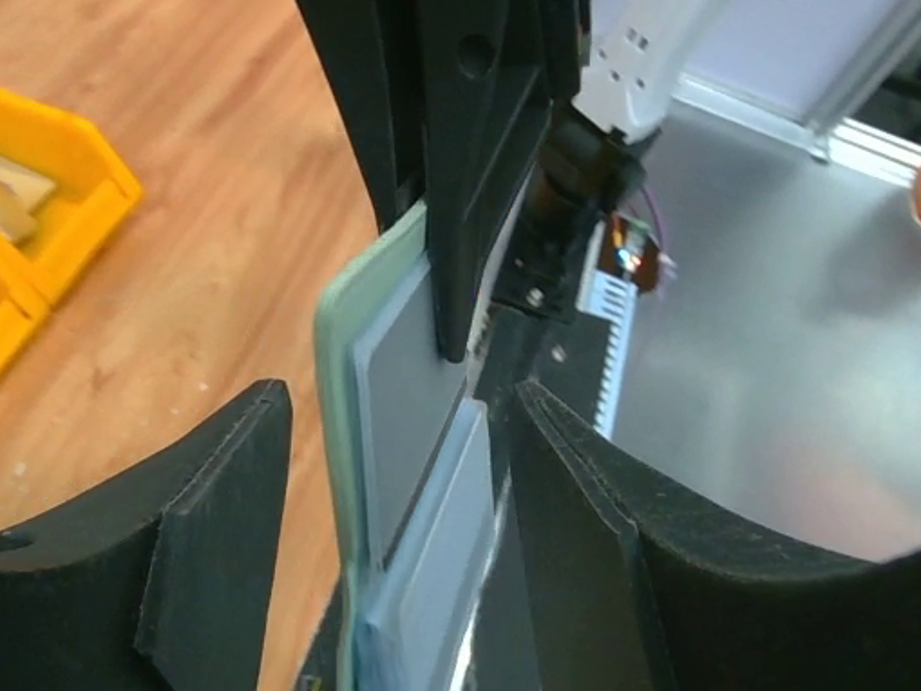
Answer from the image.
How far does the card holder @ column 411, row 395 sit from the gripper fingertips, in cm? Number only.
3.0
